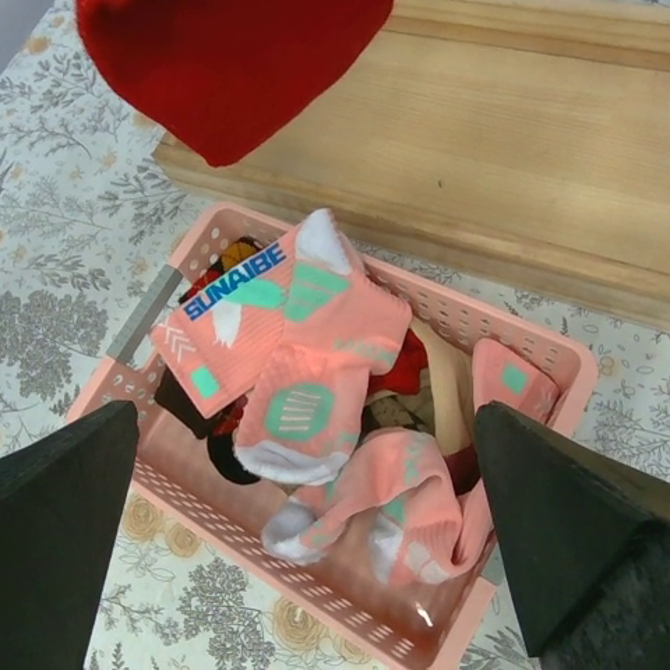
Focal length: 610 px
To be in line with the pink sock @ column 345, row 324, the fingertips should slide 26 mm right.
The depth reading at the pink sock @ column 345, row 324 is 416 mm.
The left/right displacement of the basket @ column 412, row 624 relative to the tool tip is 68 mm right.
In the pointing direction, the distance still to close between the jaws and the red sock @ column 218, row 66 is 89 mm.
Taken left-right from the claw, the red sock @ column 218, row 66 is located 25 mm left.
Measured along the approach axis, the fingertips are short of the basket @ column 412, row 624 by 27 mm.
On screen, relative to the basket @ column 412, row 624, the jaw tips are higher.
